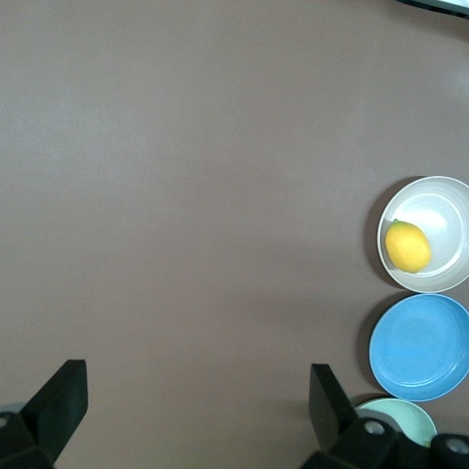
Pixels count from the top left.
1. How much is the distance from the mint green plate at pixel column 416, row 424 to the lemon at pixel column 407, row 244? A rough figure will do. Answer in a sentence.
The distance separating the mint green plate at pixel column 416, row 424 and the lemon at pixel column 407, row 244 is roughly 34 centimeters.
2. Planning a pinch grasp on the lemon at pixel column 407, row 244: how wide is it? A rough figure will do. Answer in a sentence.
The width across the lemon at pixel column 407, row 244 works out to 7 centimeters.
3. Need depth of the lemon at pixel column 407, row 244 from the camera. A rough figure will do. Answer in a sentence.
The lemon at pixel column 407, row 244 is at a depth of 60 centimeters.
